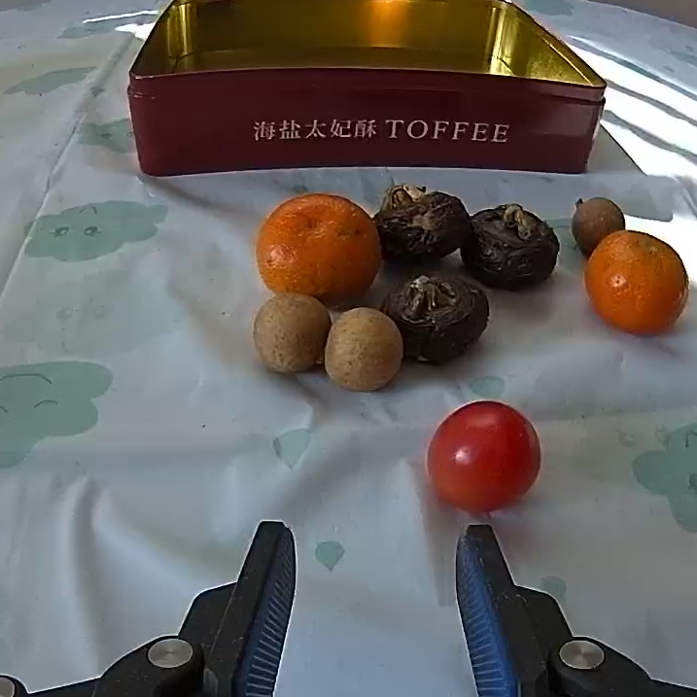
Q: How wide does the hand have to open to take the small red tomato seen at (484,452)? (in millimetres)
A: The span of the small red tomato seen at (484,452) from edge to edge is 30 mm.
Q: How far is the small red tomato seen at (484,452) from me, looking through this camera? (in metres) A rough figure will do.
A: The small red tomato seen at (484,452) has a depth from the camera of 0.15 m.
